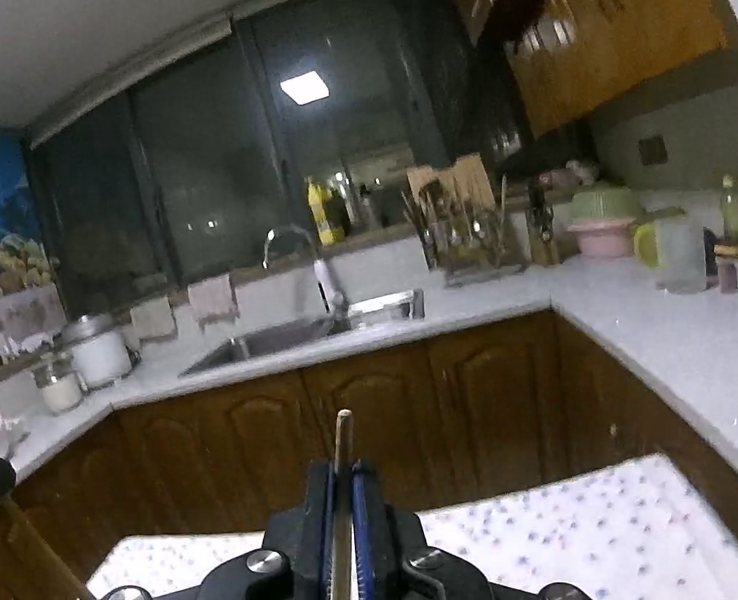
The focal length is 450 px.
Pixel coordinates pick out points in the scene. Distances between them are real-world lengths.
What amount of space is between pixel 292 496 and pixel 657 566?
1.22 meters

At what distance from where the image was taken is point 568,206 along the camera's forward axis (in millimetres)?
1529

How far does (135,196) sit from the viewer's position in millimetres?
1948

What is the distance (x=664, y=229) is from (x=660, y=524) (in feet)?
2.37

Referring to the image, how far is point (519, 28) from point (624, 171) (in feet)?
2.16

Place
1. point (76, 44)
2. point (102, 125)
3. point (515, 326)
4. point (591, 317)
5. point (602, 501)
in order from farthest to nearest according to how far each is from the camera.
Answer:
point (102, 125) > point (76, 44) > point (515, 326) > point (591, 317) > point (602, 501)

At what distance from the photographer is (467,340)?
118.1 centimetres

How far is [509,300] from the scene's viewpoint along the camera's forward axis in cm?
120.3

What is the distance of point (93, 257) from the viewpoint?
2001 mm

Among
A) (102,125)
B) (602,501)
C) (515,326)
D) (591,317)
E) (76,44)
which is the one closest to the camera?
(602,501)

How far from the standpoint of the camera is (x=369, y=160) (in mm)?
1816

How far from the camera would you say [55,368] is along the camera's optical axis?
135.7 centimetres

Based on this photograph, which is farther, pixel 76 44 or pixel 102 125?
pixel 102 125

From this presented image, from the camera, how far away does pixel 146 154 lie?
1918mm

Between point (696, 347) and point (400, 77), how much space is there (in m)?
1.61

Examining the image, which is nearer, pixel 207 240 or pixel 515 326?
pixel 515 326

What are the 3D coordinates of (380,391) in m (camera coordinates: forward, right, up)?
(1.231, 0.034, -0.254)

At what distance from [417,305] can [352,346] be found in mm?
308

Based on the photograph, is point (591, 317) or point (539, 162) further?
point (539, 162)

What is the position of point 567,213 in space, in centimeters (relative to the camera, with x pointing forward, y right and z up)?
(152.0, 73.1, 33.1)

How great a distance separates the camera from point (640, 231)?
0.87m

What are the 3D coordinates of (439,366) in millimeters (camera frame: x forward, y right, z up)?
(1200, 193, -177)

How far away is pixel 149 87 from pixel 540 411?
218.6cm
